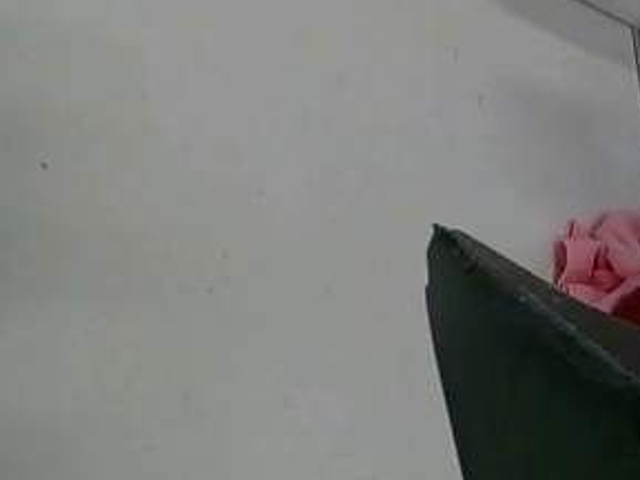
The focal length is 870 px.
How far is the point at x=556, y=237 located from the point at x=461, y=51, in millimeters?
157 mm
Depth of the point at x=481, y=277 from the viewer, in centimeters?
12.7 cm
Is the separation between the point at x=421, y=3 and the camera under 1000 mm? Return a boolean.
true
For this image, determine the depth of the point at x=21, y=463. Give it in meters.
0.331 m
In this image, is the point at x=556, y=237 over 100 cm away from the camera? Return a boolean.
false
